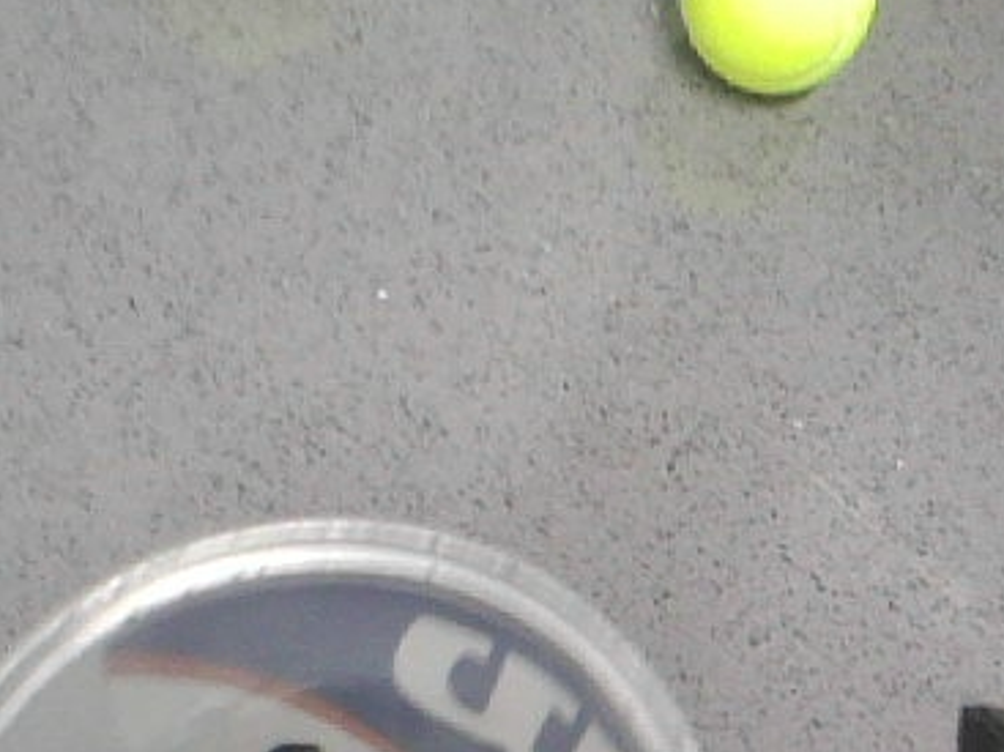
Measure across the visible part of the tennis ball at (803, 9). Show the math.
Physical size ≈ 6.2 cm
Endpoints: (682, 9), (874, 9)
Size in the image = 874 − 682 = 192 px
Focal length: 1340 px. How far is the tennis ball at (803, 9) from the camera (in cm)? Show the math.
Distance = focal length × physical size / size in the image = 1340 × 6.2 / 192 = 43.3 cm
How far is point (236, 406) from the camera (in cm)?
36.3
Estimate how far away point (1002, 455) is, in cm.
43.2
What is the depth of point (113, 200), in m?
0.38
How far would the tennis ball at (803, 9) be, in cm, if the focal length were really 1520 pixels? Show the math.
Distance = focal length × physical size / size in the image = 1520 × 6.2 / 192 = 49.1 cm
